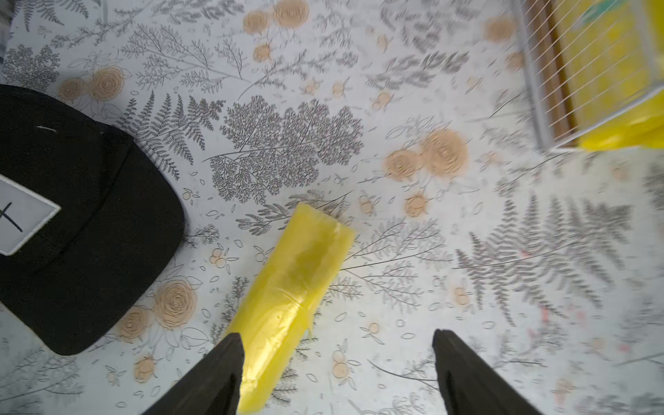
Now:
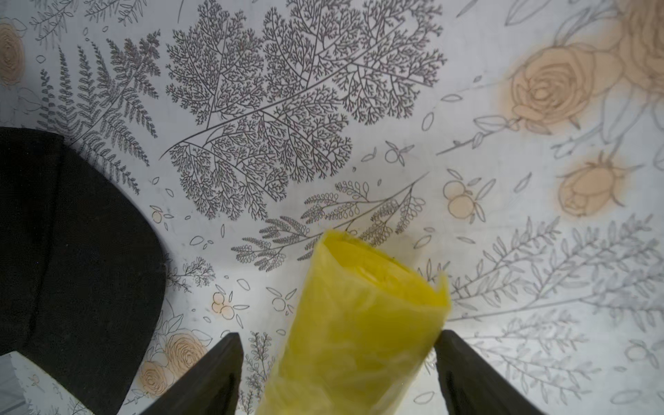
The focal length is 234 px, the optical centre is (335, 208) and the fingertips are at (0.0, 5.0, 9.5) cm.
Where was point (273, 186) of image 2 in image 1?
[272, 187]
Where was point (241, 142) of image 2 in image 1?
[259, 162]
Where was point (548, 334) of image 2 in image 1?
[402, 274]
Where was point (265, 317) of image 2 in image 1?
[248, 266]
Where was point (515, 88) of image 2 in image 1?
[389, 162]
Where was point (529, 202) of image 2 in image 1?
[394, 209]
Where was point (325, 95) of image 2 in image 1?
[309, 148]
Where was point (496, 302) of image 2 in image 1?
[379, 256]
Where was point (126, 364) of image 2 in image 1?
[129, 287]
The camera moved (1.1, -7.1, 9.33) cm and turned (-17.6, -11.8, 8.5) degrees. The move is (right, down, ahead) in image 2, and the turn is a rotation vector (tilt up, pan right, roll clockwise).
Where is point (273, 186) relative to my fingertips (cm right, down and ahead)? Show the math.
In image 1: (272, 187)
Lens distortion: small
Without the rotation = (272, 187) rotated by (17.6, 11.8, -8.5) degrees = (311, 119)
Disparity in y = 119 - 186 = -67 px
Pixels from centre = 119 - 208 = -89 px
Depth = (focal length * move down - pixels from centre * move ahead) / disparity = (234 * (-7.1) - (-89) * 9.33) / (-67) = (-1661.4 - (-830.37)) / (-67) = -831.03 / (-67) = 12.4 cm
Right of the camera = (x - centre x) * depth / focal length = (273 - 335) * 12.4 / 234 = -3.3 cm
Down from the camera = (y - centre y) * depth / focal length = (186 - 208) * 12.4 / 234 = -1.2 cm
Offset = (right, down, depth) - fingertips = (-3.3, -1.2, 12.4) - (0.0, 5.0, 9.5) = (-3.3, -6.2, 2.9) cm
Between the fingers? no
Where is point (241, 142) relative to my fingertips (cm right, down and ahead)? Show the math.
In image 1: (259, 162)
Lens distortion: small
Without the rotation = (259, 162) rotated by (17.6, 11.8, -8.5) degrees = (293, 94)
Disparity in x = 293 - 241 = 52 px
Pixels from centre = 293 - 335 = -42 px
Depth = (focal length * move right - pixels from centre * move ahead) / disparity = (234 * 1.1 - (-42) * 9.33) / 52 = (257.4 - (-391.86)) / 52 = 649.26 / 52 = 12.5 cm
Right of the camera ~ -5.1 cm
Down from the camera ~ -3.3 cm
Offset = (right, down, depth) - fingertips = (-5.1, -3.3, 12.5) - (0.0, 5.0, 9.5) = (-5.1, -8.3, 3.0) cm
Between the fingers? no
